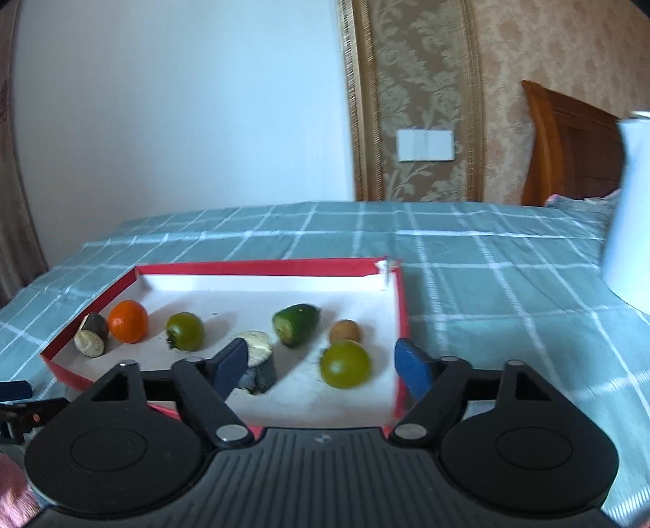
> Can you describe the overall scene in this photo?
A black gripper with blue-tipped fingers reaches toward a shallow white tray with a red rim, which holds several whole and cut fruits or vegetables. The tray rests on a blue-green checked cloth. Behind it are a pale wall, patterned wallpaper with gold trim and a dark wooden headboard.
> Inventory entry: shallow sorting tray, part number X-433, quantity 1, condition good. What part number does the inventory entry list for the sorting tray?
The part number listed is X-433.
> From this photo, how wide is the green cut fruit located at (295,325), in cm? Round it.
Maybe 4 cm.
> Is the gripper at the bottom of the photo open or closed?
It is open.
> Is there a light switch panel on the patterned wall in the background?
Yes, a white one.
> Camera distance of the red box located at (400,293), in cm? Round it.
Maybe 24 cm.
